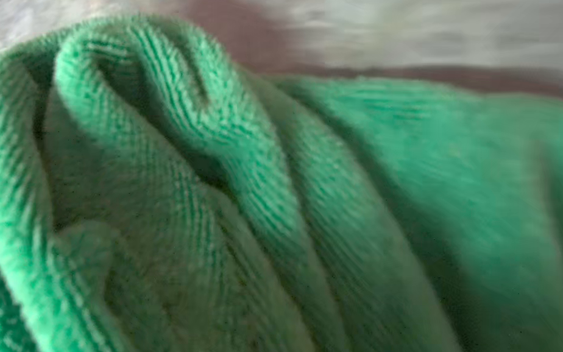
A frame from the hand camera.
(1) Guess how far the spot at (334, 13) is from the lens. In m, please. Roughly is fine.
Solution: Approximately 0.10 m.
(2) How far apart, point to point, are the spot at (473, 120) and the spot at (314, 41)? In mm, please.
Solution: Approximately 38 mm.
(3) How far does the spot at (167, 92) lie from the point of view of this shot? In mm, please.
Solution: About 74 mm.
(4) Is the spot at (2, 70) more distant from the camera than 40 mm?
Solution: yes
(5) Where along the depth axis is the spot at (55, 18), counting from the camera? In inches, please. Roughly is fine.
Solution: About 5 in from the camera.
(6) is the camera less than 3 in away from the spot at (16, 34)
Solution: no
